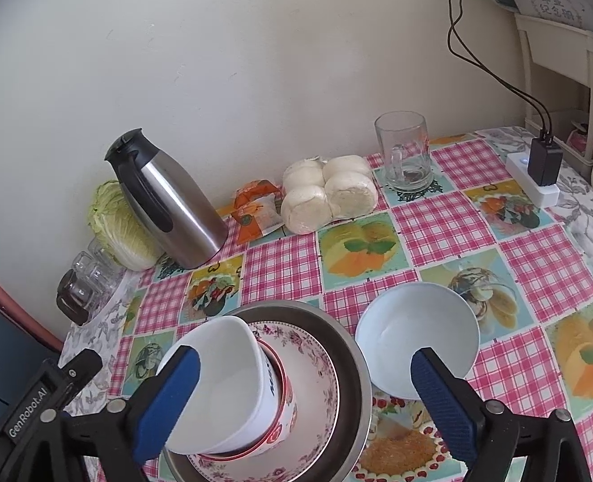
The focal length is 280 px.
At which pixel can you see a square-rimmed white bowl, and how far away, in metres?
(231, 375), 0.243 metres

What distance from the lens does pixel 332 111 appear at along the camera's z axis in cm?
51.9

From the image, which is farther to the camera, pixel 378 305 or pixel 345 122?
pixel 345 122

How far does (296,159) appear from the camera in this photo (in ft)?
1.934

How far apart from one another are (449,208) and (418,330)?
0.212 meters

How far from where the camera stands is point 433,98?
483 millimetres

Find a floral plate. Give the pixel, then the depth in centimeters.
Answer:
(321,384), 23.2 centimeters

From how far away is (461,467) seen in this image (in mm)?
152

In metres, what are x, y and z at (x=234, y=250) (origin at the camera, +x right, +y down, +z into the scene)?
(-0.113, 0.016, 0.493)

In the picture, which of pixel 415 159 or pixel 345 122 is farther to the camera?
pixel 345 122

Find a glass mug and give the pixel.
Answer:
[405,151]

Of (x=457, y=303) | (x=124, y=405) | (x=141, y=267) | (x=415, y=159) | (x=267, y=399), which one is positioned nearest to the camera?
(x=124, y=405)

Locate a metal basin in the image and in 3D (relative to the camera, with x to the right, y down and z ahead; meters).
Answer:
(345, 394), at (0.041, 0.127, 0.201)

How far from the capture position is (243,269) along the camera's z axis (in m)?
0.444

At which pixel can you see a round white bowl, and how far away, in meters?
[414,335], 0.244 meters

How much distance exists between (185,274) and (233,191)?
231mm

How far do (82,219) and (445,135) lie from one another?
39.45 inches

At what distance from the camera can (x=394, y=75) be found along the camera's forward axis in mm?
461

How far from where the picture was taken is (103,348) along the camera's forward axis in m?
0.455

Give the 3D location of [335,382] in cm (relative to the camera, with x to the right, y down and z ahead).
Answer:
(3.3, 11.9, 20.9)

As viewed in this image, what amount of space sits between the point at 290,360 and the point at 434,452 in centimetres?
17.9

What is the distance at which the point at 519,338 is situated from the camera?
20.9 centimetres

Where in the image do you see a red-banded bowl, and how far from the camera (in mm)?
(282, 415), 173 mm
